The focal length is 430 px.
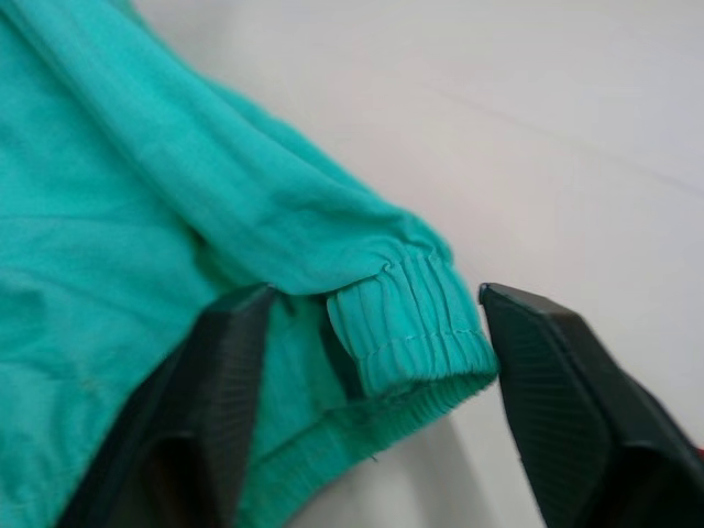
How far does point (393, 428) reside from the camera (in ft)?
0.346

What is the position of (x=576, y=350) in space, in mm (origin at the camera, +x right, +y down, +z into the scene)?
(35, 14, 67)

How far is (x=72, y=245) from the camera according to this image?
0.121m

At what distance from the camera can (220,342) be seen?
0.231 feet

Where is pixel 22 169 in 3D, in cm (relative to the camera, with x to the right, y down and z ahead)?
(-10.5, -2.8, 13.7)

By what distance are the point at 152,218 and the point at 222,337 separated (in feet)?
0.223

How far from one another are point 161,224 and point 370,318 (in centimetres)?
6.7

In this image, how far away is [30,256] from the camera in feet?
0.390

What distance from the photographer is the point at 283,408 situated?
10.6cm

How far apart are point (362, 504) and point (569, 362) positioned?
0.230 feet

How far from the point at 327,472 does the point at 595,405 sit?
0.227 ft

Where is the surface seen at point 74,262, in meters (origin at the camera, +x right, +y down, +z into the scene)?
(-0.076, 0.001, 0.118)

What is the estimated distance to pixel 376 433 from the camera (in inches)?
4.20

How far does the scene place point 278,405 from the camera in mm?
106

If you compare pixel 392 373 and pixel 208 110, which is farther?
pixel 208 110

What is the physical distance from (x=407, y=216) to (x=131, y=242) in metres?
0.077

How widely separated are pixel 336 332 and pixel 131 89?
3.63 inches

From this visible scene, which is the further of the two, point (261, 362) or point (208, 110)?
point (208, 110)

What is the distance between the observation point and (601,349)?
6.8 centimetres

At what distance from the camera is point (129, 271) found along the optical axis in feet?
0.383
